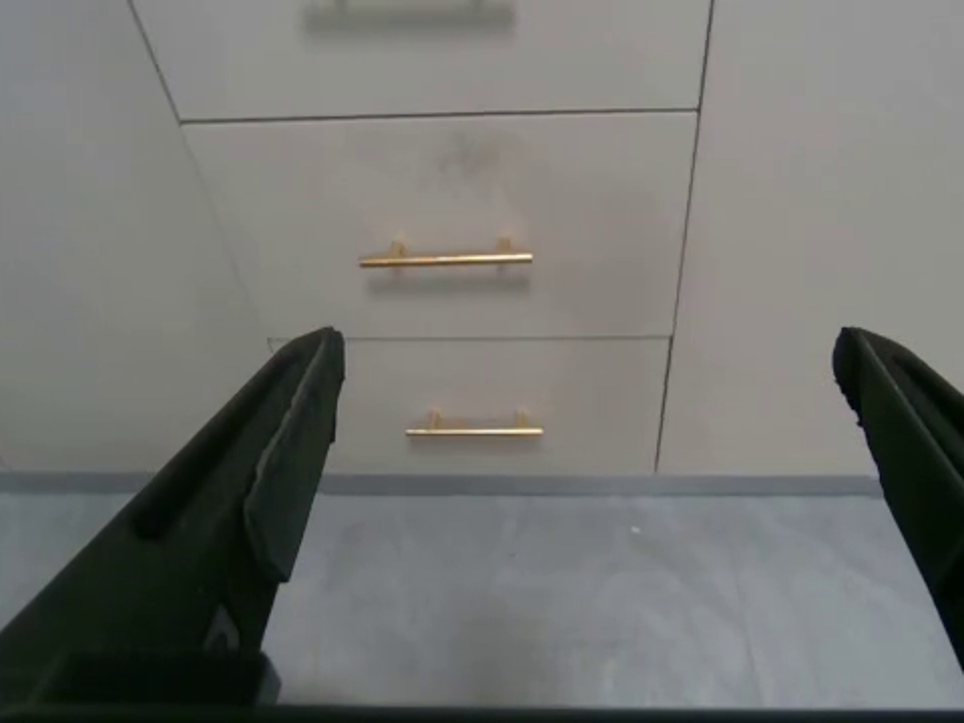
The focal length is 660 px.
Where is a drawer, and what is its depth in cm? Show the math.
Position in the image: (563, 183)
Edge pixels: (226, 234), (684, 224)
Size in the image = √((684 − 226)² + (234 − 224)²) = 458 px
Actual size ≈ 41.6 cm
Depth = focal length × actual size ÷ size in the image = 660 × 41.6 ÷ 458 = 59.9 cm
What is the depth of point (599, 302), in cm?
65.1
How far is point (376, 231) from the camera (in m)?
0.597
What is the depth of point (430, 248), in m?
0.609
